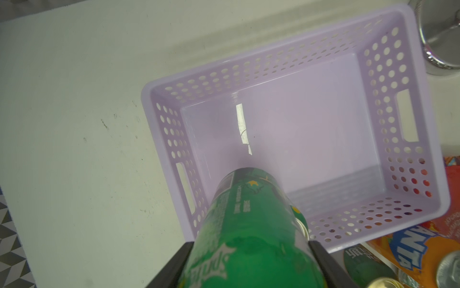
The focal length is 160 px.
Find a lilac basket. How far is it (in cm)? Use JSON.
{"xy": [313, 108], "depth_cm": 27.7}
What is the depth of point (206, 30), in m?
0.268
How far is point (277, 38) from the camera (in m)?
0.271
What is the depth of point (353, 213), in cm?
26.2
